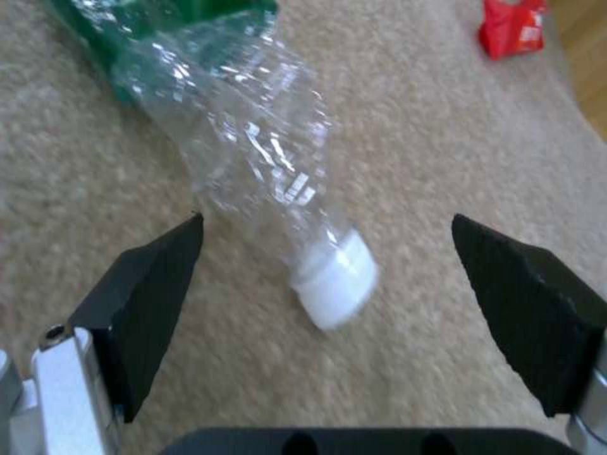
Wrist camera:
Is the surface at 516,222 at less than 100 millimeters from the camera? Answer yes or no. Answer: No
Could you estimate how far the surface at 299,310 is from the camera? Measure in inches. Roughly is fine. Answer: 5 inches
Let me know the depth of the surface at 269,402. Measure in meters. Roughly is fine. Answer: 0.11 meters
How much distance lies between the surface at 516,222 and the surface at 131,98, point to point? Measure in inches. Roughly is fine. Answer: 11 inches
